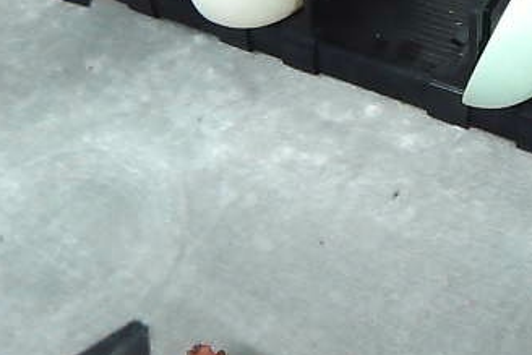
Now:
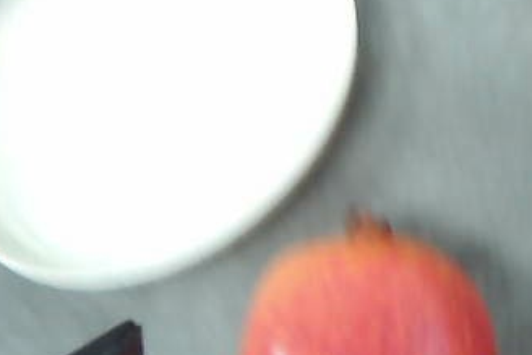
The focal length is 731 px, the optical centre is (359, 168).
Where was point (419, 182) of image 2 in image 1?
[257, 320]
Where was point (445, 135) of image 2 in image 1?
[282, 279]
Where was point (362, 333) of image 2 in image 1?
out of view
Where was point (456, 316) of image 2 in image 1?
out of view
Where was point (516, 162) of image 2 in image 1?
[340, 303]
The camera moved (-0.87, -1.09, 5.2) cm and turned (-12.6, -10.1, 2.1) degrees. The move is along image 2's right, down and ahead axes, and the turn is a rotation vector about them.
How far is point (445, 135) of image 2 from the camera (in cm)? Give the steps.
Match in image 1: (282, 279)
Lens distortion: small
Corrected for the turn = (282, 279) rotated by (12.6, 10.1, -2.1) degrees = (413, 117)
Parallax in x = 413 - 445 = -32 px
Pixels from centre = 413 - 359 = 54 px
Depth = (focal length * move right - pixels from centre * move ahead) / parallax = (731 * (-0.87) - 54 * 5.2) / (-32) = (-635.97 - 280.8) / (-32) = -916.77 / (-32) = 28.6 cm
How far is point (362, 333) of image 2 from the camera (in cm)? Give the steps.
Match in image 1: out of view, so can't triangulate
Estimated depth: about 19.2 cm
